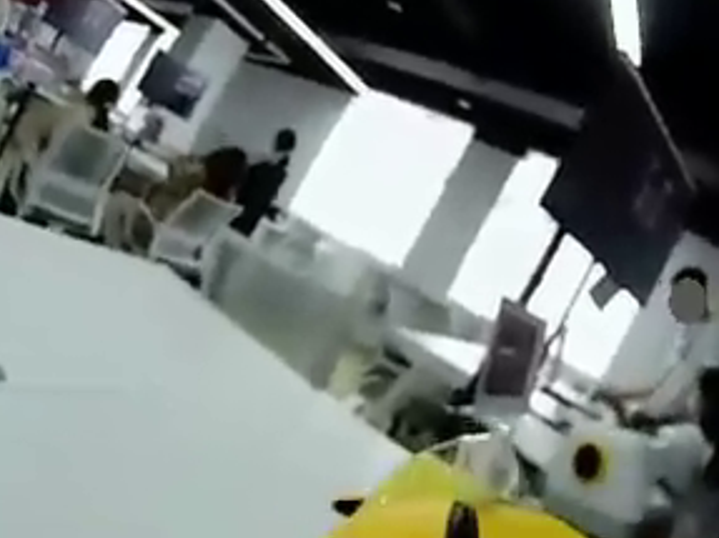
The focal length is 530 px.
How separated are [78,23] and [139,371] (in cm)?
298.5

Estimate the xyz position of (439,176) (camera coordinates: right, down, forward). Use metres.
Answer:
(0.751, -0.877, 4.951)

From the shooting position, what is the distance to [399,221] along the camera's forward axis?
5.001m

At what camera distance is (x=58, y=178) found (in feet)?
7.954

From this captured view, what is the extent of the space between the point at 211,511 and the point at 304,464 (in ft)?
0.730

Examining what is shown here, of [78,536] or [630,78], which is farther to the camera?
[630,78]

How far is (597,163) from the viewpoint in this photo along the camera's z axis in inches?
35.69

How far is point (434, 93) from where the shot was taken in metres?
4.705

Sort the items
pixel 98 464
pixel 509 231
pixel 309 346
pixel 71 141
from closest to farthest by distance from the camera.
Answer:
1. pixel 98 464
2. pixel 309 346
3. pixel 71 141
4. pixel 509 231

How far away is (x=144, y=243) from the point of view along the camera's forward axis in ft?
9.528

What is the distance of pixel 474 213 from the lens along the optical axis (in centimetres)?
473.5

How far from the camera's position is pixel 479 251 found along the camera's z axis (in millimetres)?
4637

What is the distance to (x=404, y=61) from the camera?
4412 mm

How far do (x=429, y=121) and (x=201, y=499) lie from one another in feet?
16.415

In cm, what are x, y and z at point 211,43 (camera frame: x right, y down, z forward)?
(-177.6, -249.6, 550.9)

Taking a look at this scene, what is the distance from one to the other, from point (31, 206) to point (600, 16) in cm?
336.6

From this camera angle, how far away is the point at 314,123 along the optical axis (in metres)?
5.591

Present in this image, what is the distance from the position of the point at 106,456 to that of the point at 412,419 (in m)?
1.917

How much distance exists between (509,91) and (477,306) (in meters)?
1.862

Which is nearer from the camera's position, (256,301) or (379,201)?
(256,301)

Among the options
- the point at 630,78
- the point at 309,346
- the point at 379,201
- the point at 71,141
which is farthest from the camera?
the point at 379,201

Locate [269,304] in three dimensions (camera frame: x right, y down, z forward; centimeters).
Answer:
(-21.8, 8.4, 126.4)

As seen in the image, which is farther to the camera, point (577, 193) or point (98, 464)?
point (577, 193)
